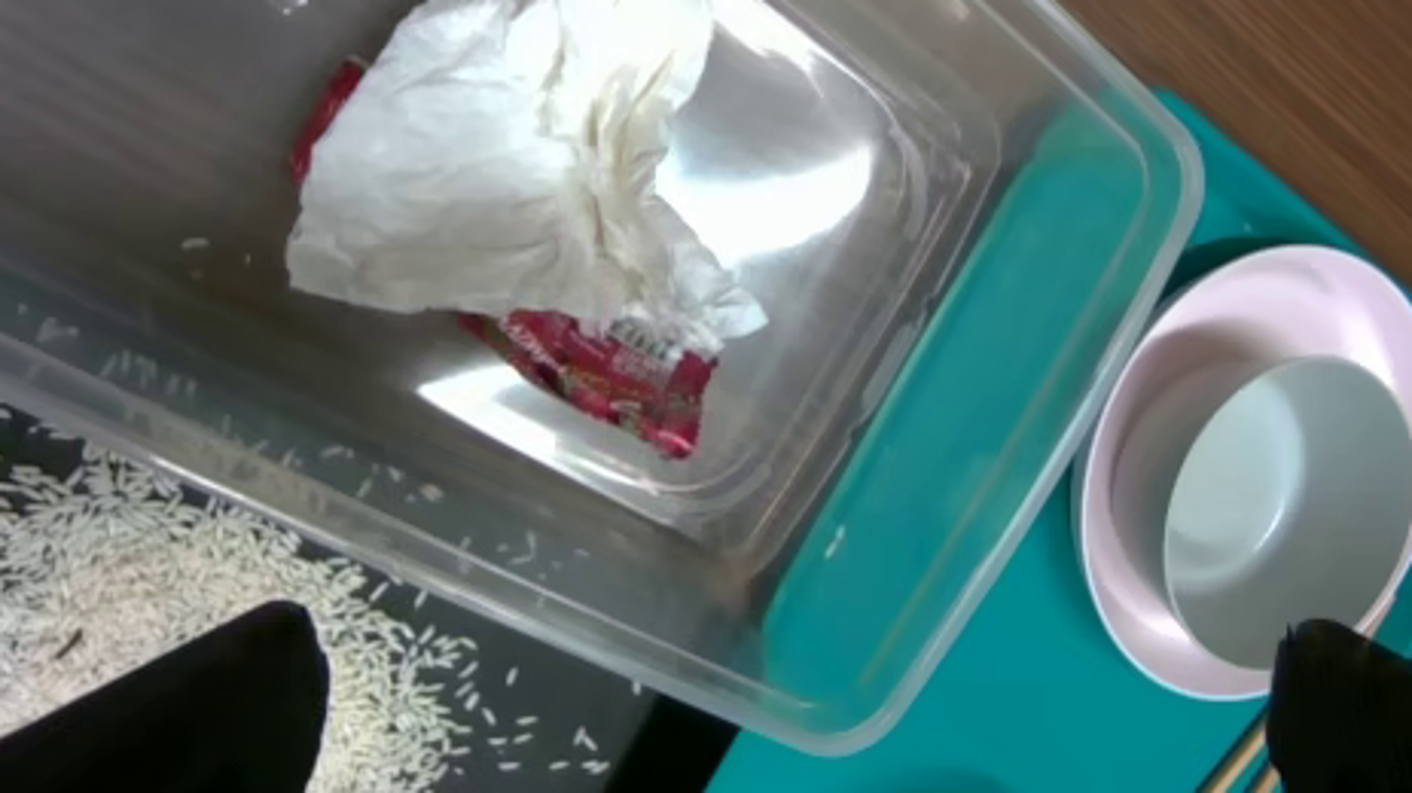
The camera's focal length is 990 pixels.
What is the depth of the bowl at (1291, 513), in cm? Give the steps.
Physical size ≈ 12.3 cm
Edge pixels: (1249, 665), (1329, 358)
Apparent size = √((1329 - 1249)² + (665 - 358)²) = 317 px
Distance from the camera = focal length × physical size / apparent size = 990 × 12.3 / 317 = 38.4 cm
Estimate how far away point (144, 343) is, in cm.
26.9
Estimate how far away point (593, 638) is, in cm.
22.5
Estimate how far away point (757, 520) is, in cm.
34.3
